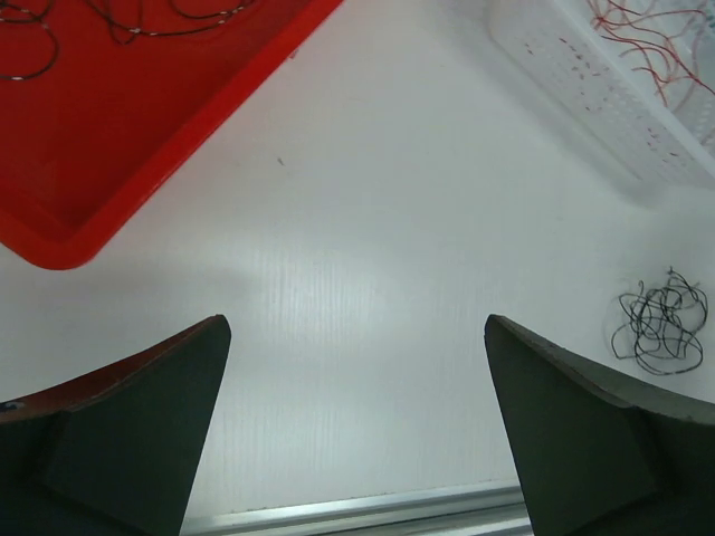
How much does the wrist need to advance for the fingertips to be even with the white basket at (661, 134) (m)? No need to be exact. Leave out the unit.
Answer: 0.26
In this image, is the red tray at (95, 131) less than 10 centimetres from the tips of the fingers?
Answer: No
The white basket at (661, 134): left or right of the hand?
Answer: right
